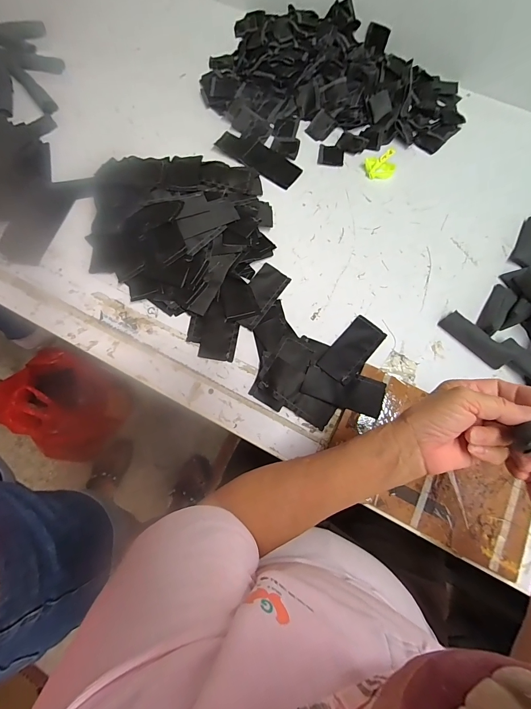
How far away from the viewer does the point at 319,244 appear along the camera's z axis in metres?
0.57

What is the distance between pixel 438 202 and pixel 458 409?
518 millimetres

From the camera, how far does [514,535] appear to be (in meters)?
0.41

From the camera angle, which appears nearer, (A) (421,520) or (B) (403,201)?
(A) (421,520)

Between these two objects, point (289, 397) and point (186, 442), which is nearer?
point (289, 397)

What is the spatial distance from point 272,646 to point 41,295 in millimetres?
577

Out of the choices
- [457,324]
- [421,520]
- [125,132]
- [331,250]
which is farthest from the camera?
[125,132]

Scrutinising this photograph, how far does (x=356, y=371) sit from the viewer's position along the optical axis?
485 millimetres

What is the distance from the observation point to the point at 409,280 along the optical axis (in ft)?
1.79

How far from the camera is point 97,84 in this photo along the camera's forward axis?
0.68 meters

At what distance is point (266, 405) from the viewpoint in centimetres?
47.3

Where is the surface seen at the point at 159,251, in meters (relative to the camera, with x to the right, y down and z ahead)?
(-0.170, -0.166, 0.513)

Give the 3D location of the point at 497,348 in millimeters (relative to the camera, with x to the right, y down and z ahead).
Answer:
(349, -9, 482)

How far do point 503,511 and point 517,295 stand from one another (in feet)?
1.08

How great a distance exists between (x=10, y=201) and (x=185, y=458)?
2.865 ft

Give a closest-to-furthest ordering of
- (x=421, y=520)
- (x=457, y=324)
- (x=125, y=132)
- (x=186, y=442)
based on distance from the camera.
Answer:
1. (x=421, y=520)
2. (x=457, y=324)
3. (x=125, y=132)
4. (x=186, y=442)

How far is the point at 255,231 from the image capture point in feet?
1.79

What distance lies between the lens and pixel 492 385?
291 millimetres

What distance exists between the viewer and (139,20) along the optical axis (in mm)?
776

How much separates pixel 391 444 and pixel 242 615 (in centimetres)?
16.6

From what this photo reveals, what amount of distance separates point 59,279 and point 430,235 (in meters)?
0.65

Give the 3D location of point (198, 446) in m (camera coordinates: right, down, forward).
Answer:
(-0.244, 0.338, 1.169)
